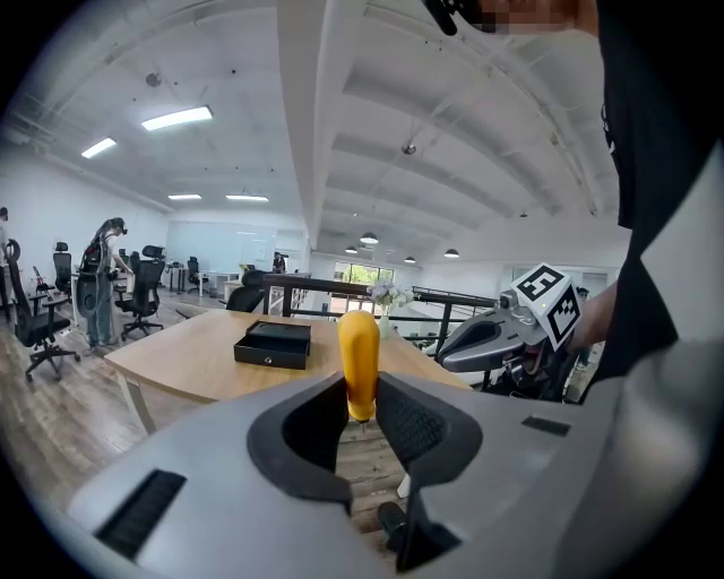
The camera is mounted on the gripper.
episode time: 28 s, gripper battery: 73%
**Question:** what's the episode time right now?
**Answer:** 28 s

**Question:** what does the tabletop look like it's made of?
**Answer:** wood, or something wood-look

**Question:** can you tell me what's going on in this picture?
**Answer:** a gripper is holding a yellow-handled tool near a table with a black box on it, in a bright office with desks, chairs and a few people.

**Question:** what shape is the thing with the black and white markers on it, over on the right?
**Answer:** it's shaped like a cube.

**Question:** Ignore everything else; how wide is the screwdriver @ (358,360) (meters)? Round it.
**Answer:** 0.02

